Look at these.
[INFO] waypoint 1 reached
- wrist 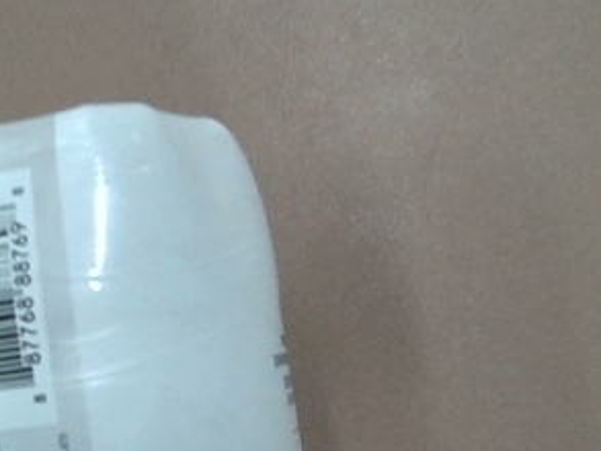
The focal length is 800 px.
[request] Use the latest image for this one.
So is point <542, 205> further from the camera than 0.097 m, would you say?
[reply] Yes.
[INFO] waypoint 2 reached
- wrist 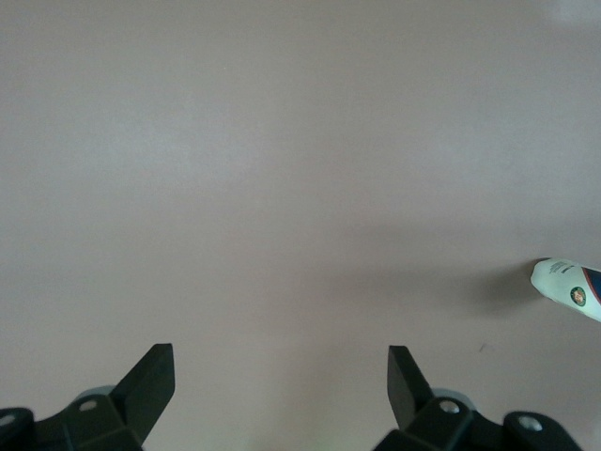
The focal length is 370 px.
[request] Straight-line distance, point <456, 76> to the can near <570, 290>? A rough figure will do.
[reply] About 0.39 m.
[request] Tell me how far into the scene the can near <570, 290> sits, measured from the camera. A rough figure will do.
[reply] About 0.56 m.
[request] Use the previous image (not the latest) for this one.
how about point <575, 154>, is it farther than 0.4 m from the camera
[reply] No.
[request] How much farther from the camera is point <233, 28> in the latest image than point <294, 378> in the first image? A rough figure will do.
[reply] 0.40 m.
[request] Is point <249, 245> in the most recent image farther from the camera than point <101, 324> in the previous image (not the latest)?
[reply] Yes.
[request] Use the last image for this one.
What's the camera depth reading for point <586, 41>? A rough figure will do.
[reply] About 0.61 m.
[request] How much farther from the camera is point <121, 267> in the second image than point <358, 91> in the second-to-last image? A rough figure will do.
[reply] 0.44 m.
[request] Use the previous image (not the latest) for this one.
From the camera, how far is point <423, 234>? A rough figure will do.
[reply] About 0.20 m.
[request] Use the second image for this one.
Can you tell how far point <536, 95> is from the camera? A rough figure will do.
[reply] About 0.62 m.
